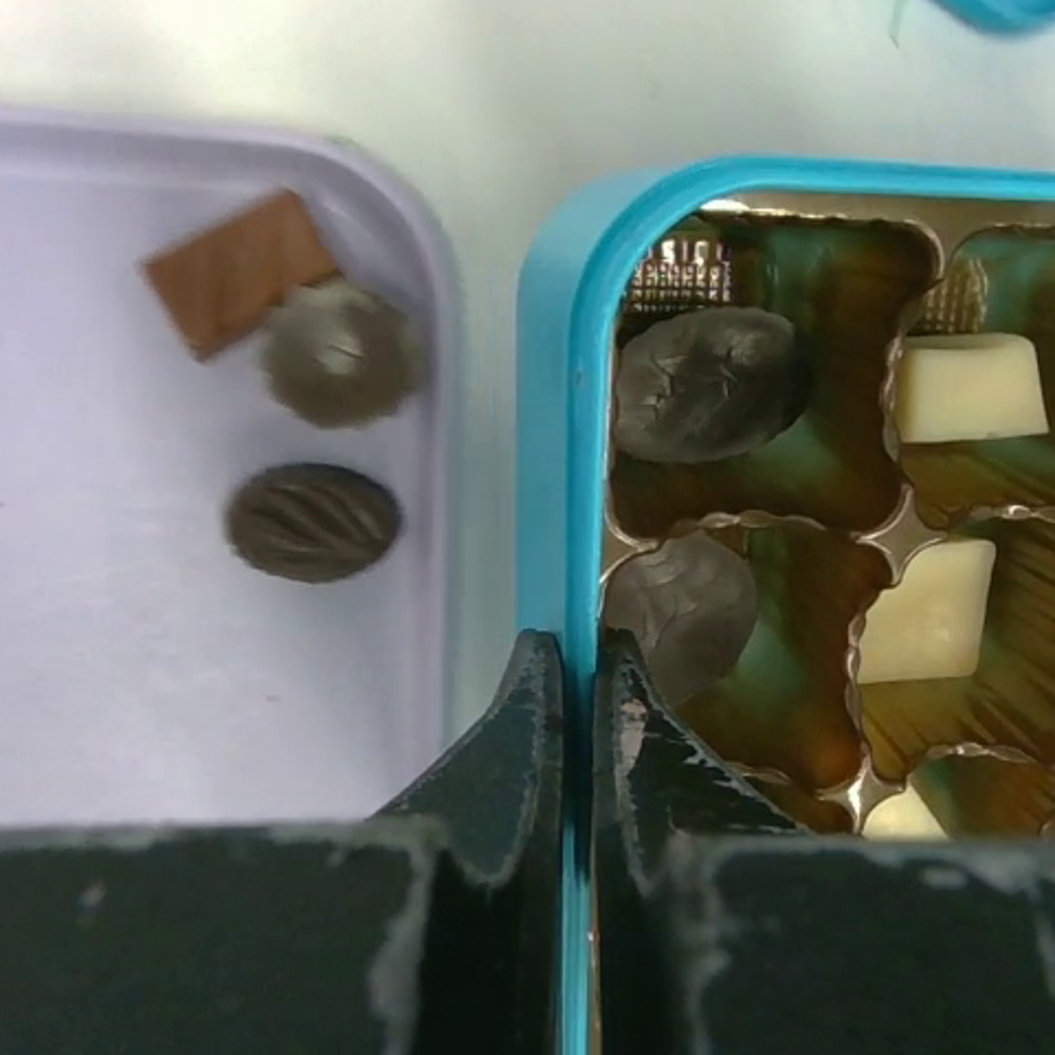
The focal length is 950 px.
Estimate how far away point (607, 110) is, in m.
0.208
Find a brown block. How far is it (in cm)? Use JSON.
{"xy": [229, 273], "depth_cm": 18.3}
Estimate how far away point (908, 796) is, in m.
0.173
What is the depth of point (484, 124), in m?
0.202
